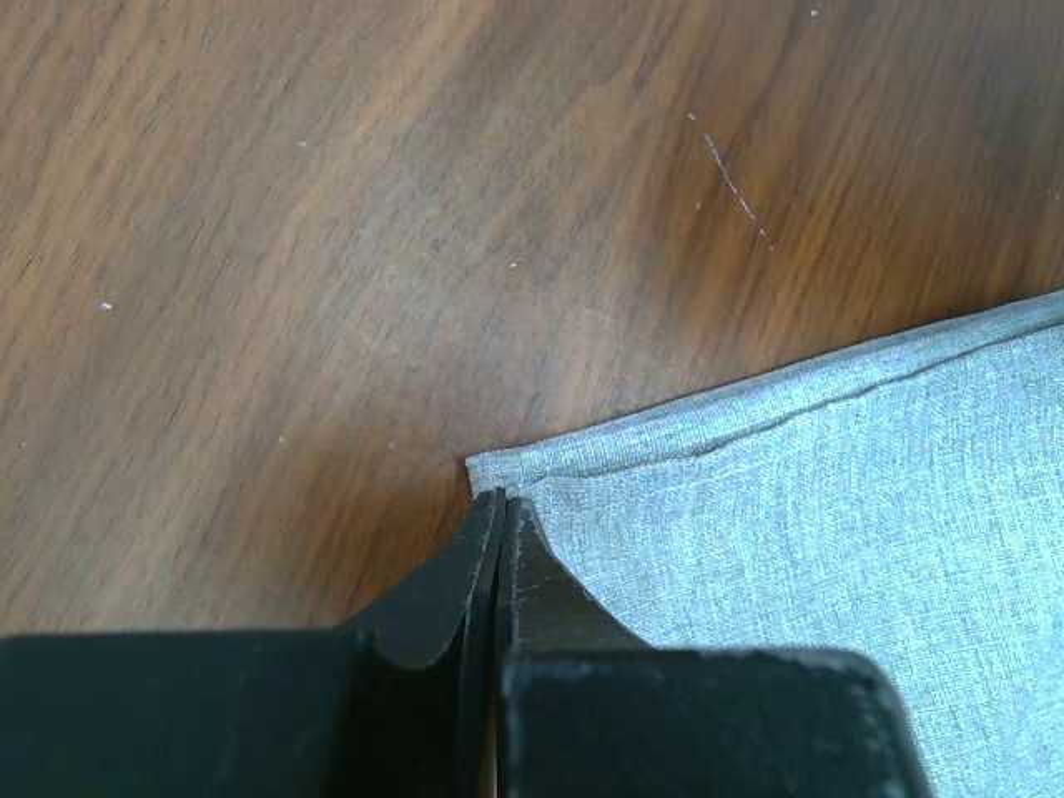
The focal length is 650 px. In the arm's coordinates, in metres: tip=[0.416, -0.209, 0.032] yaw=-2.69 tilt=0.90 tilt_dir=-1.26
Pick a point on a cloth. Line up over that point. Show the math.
Cloth: pixel (858, 497)
Where the gripper would land: (498, 503)
Gap right in the image ≈ 0.102 m
Gap up in the image ≈ -0.001 m
Image right, in the arm's axes = (cos(yaw), sin(yaw)) = (cos(-2.69), sin(-2.69)) = (-0.900, -0.436)
Image up, in the arm's axes = (-sin(yaw), cos(yaw)) = (0.436, -0.900)
Move = gap right · image right + gap up · image up = 0.102 · (-0.900, -0.436) + (-0.001) · (0.436, -0.900) = (-0.092, -0.044) m
Goal = tip + move = (0.416, -0.209) + (-0.092, -0.044) = (0.324, -0.253) m
Length of the move = √((-0.092)² + (-0.044)²) = 0.102 m
Already lined up (within 0.02 m)? 0.102 ≥ 0.02, so no
